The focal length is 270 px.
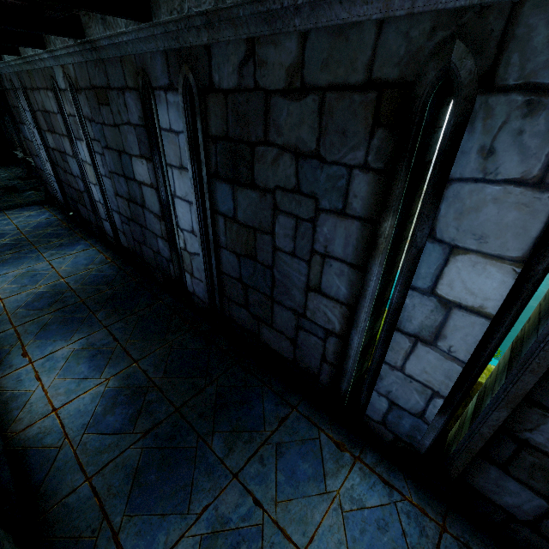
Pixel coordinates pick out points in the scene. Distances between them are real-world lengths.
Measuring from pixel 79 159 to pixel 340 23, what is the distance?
6.99 m

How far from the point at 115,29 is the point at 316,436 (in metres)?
5.53

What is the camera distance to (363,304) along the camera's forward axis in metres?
2.64

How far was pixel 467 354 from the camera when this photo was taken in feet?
7.17

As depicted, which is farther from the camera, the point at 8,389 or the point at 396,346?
the point at 8,389

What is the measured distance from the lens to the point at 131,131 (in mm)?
4336

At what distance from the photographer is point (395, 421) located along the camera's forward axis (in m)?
2.99

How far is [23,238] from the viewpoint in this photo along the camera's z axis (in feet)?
25.1

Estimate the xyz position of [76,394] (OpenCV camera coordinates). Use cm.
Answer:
(-268, 162, 373)

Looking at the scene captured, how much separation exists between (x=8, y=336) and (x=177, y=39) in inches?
204

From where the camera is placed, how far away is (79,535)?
8.30ft

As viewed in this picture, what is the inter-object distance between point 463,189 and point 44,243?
30.8ft

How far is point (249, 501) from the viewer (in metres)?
2.78

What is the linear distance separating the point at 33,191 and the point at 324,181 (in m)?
18.0

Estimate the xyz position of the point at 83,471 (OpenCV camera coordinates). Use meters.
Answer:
(-2.06, 2.13, 2.96)

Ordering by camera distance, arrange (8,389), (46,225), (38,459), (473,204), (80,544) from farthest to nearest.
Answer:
1. (46,225)
2. (8,389)
3. (38,459)
4. (80,544)
5. (473,204)

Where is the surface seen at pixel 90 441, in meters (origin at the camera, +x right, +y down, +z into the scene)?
(-2.16, 1.96, 3.22)

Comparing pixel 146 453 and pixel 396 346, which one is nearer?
pixel 396 346

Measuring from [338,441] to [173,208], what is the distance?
4.02m

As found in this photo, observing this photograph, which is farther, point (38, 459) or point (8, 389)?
point (8, 389)

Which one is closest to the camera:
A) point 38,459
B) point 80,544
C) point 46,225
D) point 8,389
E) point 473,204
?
point 473,204

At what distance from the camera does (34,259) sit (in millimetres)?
6715

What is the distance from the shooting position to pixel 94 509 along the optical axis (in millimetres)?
2691
